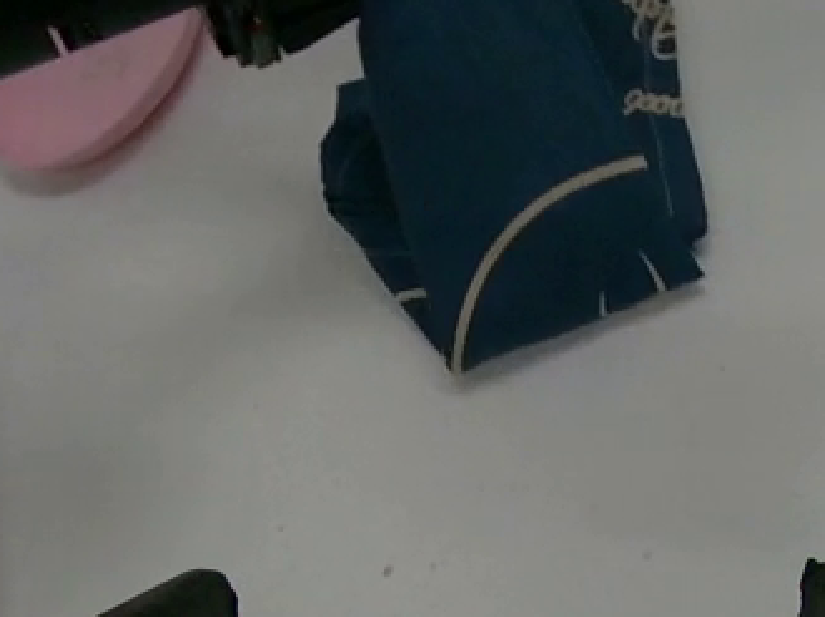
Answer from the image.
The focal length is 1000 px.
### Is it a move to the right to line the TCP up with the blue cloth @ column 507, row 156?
no

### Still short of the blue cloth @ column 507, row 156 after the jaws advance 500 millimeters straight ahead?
no

